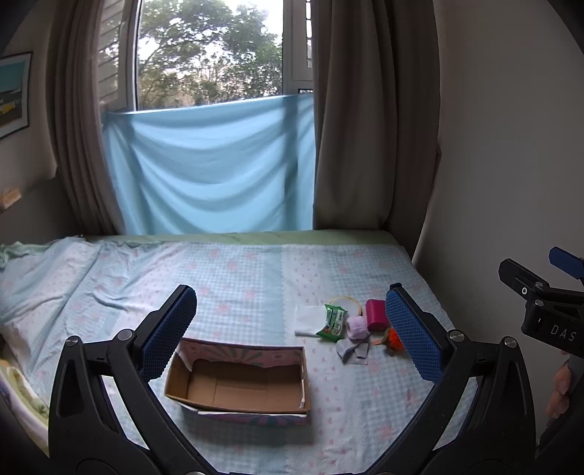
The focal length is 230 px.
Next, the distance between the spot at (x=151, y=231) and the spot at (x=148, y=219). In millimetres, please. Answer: As the crow flies, the spot at (x=151, y=231) to the spot at (x=148, y=219) is 91 millimetres.
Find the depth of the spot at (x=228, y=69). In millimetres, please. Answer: The z-distance from the camera to the spot at (x=228, y=69) is 894 millimetres.
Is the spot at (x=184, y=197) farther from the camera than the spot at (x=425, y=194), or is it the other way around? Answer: Of the spot at (x=184, y=197) and the spot at (x=425, y=194), the one with the larger depth is the spot at (x=184, y=197).
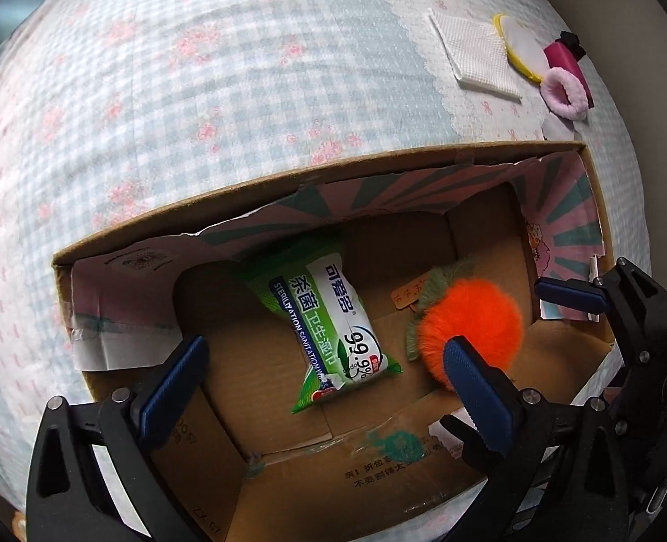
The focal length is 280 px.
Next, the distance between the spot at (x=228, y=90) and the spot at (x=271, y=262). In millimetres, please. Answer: As the crow flies, the spot at (x=228, y=90) to the spot at (x=271, y=262) is 139 millimetres.
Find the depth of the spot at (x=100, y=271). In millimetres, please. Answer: The z-distance from the camera to the spot at (x=100, y=271) is 87 millimetres.
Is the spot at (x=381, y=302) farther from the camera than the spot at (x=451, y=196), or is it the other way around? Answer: Of the spot at (x=381, y=302) and the spot at (x=451, y=196), the one with the larger depth is the spot at (x=381, y=302).
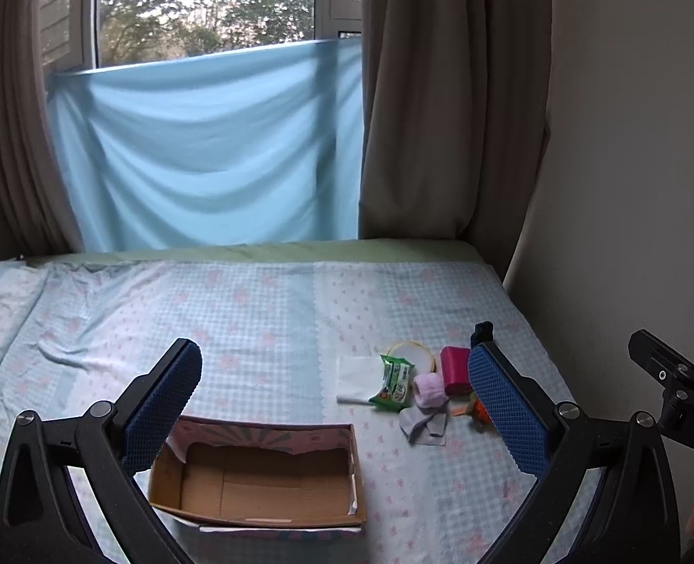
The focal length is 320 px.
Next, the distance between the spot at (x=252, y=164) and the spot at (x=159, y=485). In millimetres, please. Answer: As the crow flies, the spot at (x=252, y=164) to the spot at (x=159, y=485) is 991 millimetres.
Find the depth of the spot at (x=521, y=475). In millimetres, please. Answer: The z-distance from the camera to the spot at (x=521, y=475) is 445 millimetres.
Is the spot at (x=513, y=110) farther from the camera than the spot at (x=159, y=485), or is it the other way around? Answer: Of the spot at (x=513, y=110) and the spot at (x=159, y=485), the one with the larger depth is the spot at (x=513, y=110).
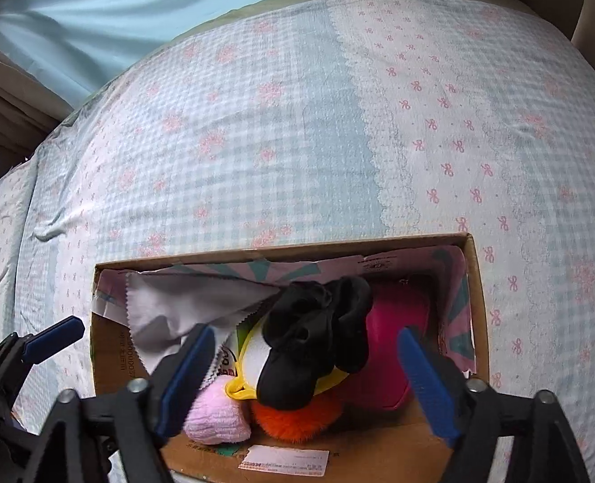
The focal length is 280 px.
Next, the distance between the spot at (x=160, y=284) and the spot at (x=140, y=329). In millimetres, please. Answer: As the crow flies, the spot at (x=160, y=284) to the spot at (x=140, y=329) is 45 millimetres.
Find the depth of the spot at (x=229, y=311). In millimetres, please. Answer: The z-distance from the camera to the spot at (x=229, y=311) is 223 millimetres.
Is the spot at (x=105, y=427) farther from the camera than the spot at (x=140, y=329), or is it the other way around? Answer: Of the spot at (x=105, y=427) and the spot at (x=140, y=329), the one with the larger depth is the spot at (x=140, y=329).
